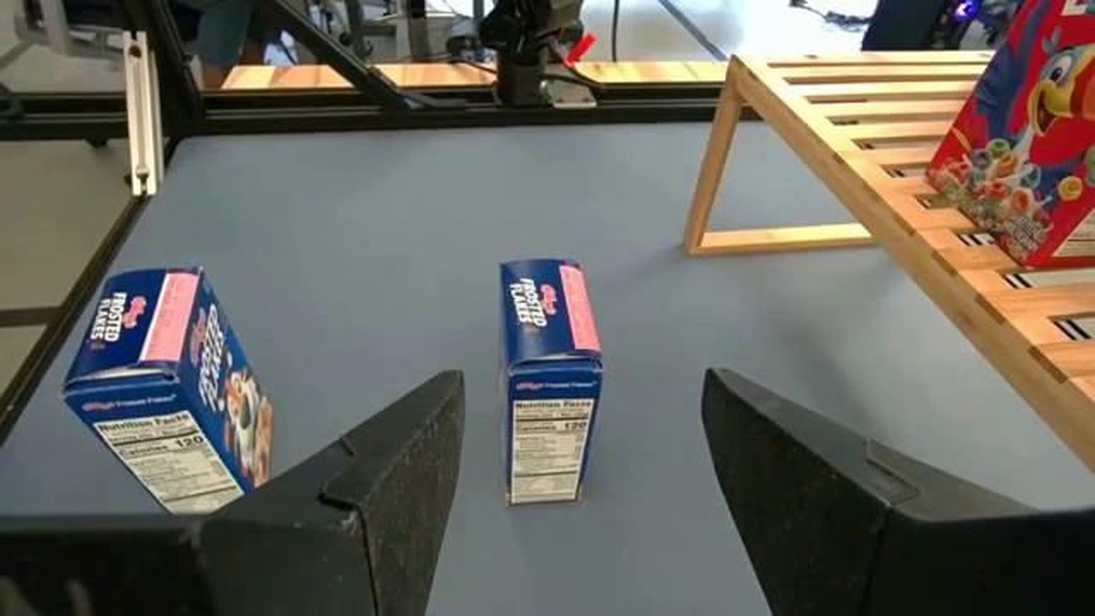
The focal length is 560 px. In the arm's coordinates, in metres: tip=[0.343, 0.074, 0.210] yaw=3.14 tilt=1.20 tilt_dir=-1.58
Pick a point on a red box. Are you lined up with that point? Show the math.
Red box: at (1013, 163)
Going straight down, the gripper lands: below the picture
Offset right in the picture ≈ 0.184 m
Offset up in the picture ≈ 0.138 m
Picture right, in the arm's axes = (cos(yaw), sin(yaw)) = (cos(3.14), sin(3.14)) = (-1.000, 0.002)
Picture up, in the arm's axes = (-sin(yaw), cos(yaw)) = (-0.002, -1.000)
Move = offset right × picture right + offset up × picture up = 0.184 × (-1.000, 0.002) + 0.138 × (-0.002, -1.000) = (-0.184, -0.138) m
New position = tip + move = (0.343, 0.074) + (-0.184, -0.138) = (0.159, -0.064) m
Length of the move = √((-0.184)² + (-0.138)²) = 0.230 m
Lined up (within 0.02 m)? 0.230 ≥ 0.02, so no
